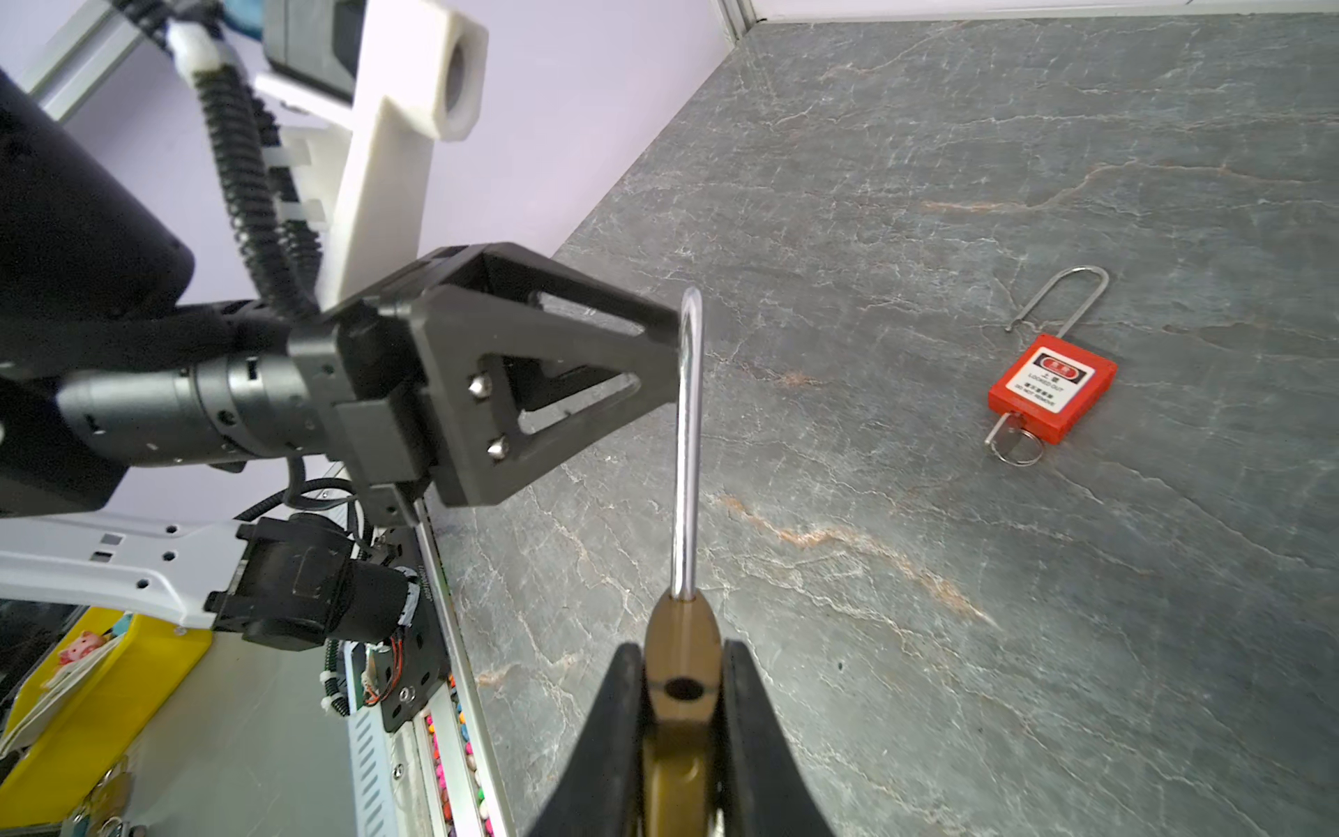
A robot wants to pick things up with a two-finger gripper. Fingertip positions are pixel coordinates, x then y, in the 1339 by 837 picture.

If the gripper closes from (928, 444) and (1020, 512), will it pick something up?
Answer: No

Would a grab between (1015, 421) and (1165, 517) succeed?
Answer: No

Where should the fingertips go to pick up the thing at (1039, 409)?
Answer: [[987, 377], [1100, 437]]

